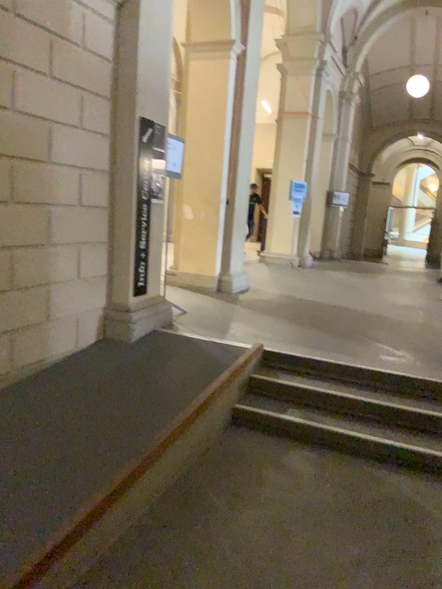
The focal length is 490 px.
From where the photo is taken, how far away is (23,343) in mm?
3359

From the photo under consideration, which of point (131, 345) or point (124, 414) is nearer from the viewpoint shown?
point (124, 414)

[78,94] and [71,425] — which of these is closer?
[71,425]

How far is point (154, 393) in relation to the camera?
10.6 feet

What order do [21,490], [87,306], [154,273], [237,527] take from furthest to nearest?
1. [154,273]
2. [87,306]
3. [237,527]
4. [21,490]

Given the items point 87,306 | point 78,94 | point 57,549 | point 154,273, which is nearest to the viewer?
point 57,549

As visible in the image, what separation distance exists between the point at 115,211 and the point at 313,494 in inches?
105

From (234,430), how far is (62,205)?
203 centimetres

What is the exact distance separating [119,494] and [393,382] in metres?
2.40

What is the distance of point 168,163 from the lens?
441 cm

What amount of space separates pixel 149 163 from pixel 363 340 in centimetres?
251

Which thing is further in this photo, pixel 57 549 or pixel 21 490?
pixel 21 490

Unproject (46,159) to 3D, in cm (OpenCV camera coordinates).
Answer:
(-119, -91, 331)

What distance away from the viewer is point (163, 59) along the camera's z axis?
4.11 m

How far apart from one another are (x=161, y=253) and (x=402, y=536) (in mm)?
3094

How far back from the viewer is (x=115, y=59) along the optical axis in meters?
3.93

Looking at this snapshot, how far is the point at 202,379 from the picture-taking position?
3445 mm

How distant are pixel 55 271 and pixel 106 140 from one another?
1169mm

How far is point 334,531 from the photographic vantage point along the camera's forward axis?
8.03ft

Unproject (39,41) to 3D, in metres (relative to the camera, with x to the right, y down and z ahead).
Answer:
(-1.17, -1.60, 3.13)

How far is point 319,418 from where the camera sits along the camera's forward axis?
3.49 m

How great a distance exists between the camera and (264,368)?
158 inches

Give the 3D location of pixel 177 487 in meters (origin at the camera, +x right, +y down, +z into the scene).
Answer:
(-0.25, 1.08, 2.71)
